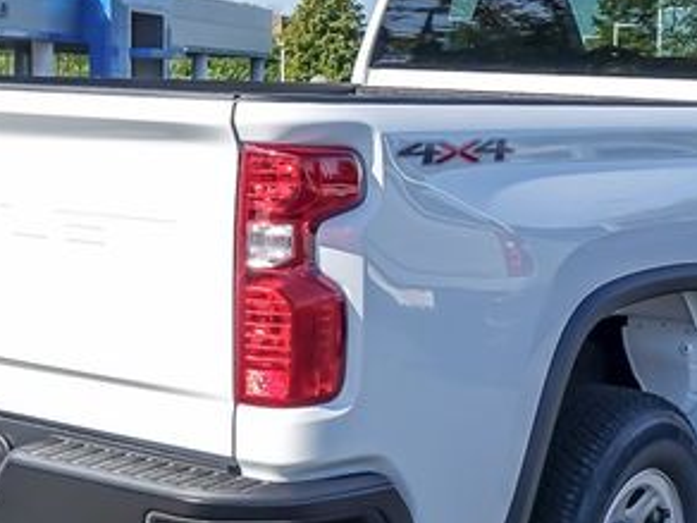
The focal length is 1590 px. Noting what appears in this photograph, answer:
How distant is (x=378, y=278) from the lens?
120 inches

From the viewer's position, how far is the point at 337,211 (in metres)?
2.98

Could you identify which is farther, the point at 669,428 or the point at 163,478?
the point at 669,428

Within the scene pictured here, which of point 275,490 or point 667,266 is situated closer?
point 275,490

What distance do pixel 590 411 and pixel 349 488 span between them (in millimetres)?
961

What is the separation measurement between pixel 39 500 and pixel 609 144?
5.02ft

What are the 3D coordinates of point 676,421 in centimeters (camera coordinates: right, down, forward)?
(82, 40, 393)

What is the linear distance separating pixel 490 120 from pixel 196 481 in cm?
98

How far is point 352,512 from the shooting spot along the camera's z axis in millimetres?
3011

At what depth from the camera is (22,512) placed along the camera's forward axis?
3199 millimetres

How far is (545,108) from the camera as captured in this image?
3.56 m

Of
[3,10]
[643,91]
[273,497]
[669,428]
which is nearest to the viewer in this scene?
[273,497]

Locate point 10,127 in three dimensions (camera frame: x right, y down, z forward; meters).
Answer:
(-0.69, -0.27, 3.26)

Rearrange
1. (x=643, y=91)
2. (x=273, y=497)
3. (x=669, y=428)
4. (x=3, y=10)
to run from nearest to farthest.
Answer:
(x=273, y=497), (x=669, y=428), (x=643, y=91), (x=3, y=10)

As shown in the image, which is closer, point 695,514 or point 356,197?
point 356,197

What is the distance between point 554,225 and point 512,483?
1.87 feet

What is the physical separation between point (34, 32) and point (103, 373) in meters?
39.1

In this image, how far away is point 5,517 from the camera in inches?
127

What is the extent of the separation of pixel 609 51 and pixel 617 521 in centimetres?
238

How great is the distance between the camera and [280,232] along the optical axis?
2.95 meters

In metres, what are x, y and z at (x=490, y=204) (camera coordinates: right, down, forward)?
(0.30, -0.12, 3.31)

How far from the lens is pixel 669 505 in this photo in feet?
13.3

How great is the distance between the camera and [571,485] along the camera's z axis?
3625mm
